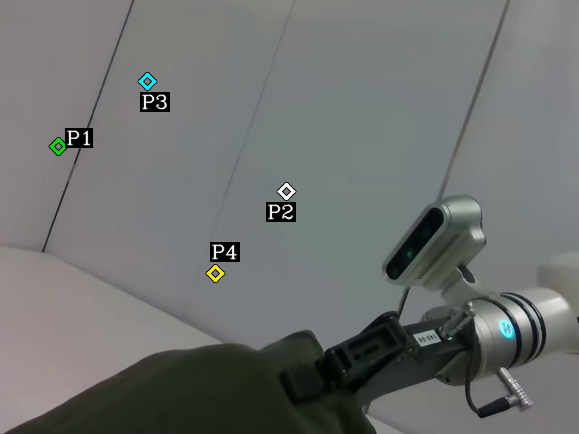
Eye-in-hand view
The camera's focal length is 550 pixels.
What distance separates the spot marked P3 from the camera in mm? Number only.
1182

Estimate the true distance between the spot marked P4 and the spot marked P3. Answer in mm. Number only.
450

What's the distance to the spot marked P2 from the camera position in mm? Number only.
999

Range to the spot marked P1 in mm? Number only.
1187

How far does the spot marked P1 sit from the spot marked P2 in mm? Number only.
531

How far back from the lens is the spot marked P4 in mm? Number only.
1042

